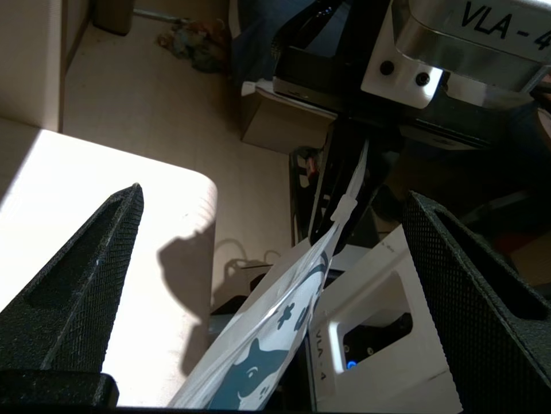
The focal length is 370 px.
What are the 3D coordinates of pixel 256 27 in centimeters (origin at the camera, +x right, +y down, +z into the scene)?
(-7.6, -67.1, 139.3)

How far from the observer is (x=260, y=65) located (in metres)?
1.422

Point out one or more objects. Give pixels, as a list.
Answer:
- white zip slider (346, 203)

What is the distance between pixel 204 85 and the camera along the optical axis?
192.6 centimetres

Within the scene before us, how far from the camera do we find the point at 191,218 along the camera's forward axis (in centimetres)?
40.1

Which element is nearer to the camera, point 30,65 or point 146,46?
point 30,65

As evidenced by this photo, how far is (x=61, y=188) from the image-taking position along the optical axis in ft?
1.149

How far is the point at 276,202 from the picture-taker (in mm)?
1668

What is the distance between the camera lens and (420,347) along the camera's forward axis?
326 millimetres

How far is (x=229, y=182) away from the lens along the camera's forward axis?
1.613 m

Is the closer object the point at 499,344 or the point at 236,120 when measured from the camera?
the point at 499,344

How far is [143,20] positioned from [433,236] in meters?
2.317

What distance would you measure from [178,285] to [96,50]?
1759 millimetres

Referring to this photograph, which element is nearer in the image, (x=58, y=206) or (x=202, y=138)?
(x=58, y=206)

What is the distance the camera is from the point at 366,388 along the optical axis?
383mm

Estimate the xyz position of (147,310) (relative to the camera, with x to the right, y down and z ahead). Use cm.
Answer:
(-11.4, 9.2, 32.0)

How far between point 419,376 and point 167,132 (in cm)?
149.6

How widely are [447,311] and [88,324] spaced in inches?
3.48
